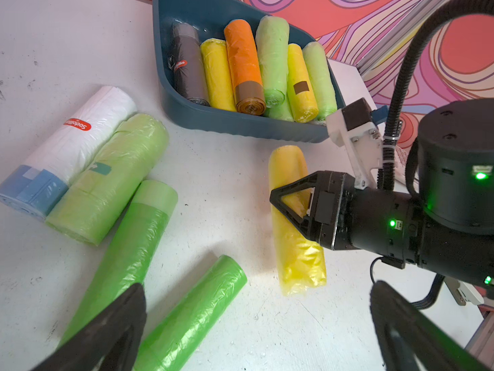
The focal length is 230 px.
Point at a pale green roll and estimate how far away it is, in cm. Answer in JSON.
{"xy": [273, 27], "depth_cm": 39.4}
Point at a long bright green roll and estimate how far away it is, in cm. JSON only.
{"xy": [167, 348], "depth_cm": 19.6}
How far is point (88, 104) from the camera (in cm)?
24.9
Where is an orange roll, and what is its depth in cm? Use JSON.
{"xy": [241, 47], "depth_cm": 35.7}
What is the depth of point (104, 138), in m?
0.24
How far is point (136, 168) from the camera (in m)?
0.24
